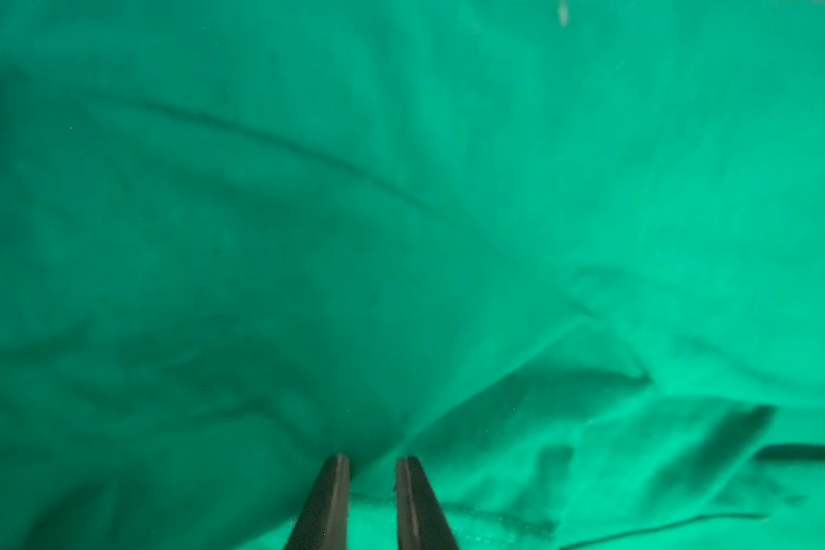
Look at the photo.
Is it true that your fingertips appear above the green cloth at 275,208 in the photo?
no
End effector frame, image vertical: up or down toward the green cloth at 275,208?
up
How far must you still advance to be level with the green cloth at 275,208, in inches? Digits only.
1.2
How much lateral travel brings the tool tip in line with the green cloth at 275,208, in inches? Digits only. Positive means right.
-1.0
